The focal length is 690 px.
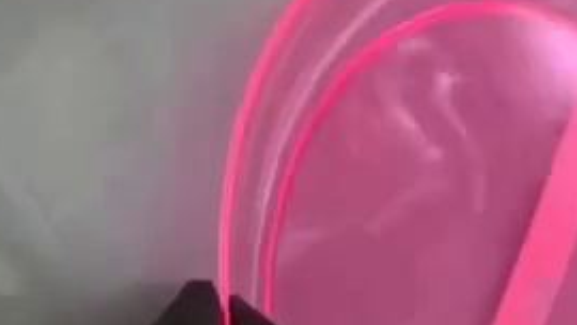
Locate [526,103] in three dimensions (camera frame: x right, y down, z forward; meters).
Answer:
(0.048, -0.012, 0.157)

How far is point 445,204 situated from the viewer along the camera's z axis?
14.2 cm

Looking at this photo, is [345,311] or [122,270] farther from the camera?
[345,311]

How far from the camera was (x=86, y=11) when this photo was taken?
104 millimetres

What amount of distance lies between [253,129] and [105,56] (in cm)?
2.8

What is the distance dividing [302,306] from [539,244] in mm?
58

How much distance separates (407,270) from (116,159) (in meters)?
0.061

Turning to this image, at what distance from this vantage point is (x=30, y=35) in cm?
9.9

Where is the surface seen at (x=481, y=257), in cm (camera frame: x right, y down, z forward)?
(3.7, 1.9, 14.5)

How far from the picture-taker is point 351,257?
0.129 meters

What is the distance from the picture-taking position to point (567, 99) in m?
0.163

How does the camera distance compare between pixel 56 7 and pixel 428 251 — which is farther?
pixel 428 251

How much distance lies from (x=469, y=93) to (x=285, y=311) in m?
0.060

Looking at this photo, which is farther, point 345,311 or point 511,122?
point 511,122

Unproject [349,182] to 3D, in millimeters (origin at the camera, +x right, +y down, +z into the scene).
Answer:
(10, 4, 131)

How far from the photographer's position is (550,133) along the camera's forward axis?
0.159 m

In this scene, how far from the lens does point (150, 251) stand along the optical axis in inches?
4.14

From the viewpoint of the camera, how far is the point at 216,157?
0.114 m

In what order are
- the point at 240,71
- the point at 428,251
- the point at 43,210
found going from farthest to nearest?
1. the point at 428,251
2. the point at 240,71
3. the point at 43,210

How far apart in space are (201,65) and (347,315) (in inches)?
2.02

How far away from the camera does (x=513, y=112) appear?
0.155 metres

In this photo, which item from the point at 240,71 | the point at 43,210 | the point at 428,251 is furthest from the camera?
the point at 428,251

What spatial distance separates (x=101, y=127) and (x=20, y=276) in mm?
26
